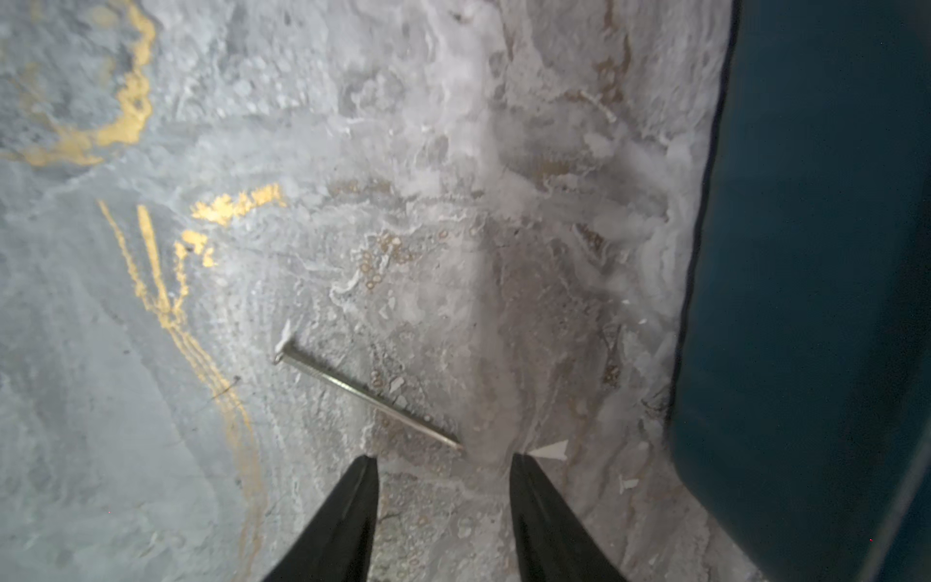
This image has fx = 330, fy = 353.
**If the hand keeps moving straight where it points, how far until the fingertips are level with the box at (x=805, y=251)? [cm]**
Around 1.8 centimeters forward.

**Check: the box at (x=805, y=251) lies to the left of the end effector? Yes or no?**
No

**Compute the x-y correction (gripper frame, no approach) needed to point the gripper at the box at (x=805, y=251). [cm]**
You'd move 9.1 centimeters right and 5.8 centimeters up.

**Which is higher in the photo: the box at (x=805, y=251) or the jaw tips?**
The box at (x=805, y=251) is higher in the photo.

